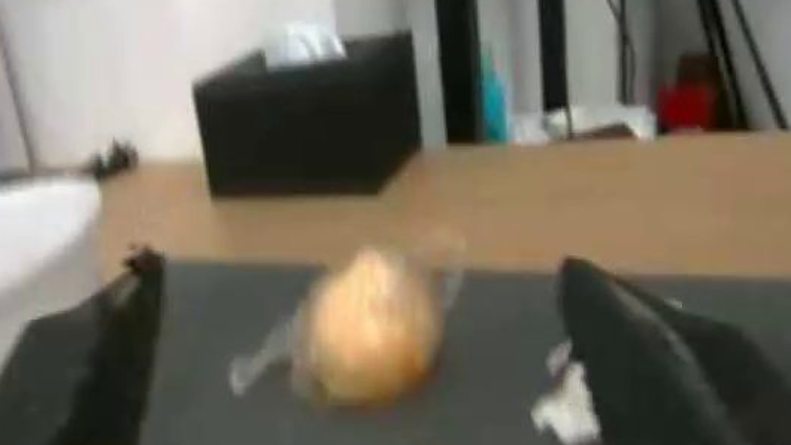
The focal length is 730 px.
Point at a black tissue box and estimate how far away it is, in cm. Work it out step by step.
Pixel: (329, 126)
Edges: (202, 137), (417, 109)
Size in the image = sqrt((417 - 202)**2 + (137 - 109)**2) = 217 px
Actual size ~ 22.4 cm
Depth = focal length * actual size / size in the image = 730 * 22.4 / 217 = 75.4 cm
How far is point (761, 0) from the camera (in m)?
2.48
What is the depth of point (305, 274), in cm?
58.2
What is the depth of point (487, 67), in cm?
101.5
